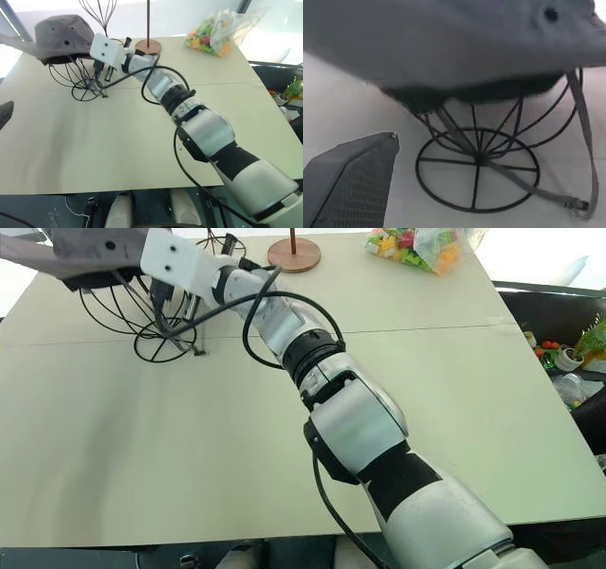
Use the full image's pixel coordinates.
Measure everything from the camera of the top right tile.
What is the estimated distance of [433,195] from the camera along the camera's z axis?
357 mm

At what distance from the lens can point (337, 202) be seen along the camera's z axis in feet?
0.238

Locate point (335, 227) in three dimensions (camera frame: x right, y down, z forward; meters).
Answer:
(-0.019, 0.019, 0.071)

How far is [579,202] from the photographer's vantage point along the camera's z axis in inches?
13.62

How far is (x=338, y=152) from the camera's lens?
87 millimetres

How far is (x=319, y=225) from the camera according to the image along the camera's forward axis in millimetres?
67

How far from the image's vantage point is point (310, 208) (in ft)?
0.224

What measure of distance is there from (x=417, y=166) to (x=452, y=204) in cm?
5.6

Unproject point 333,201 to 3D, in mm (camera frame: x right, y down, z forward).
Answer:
(-20, 14, 71)

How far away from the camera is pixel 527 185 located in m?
0.364

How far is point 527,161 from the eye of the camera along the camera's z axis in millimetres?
394
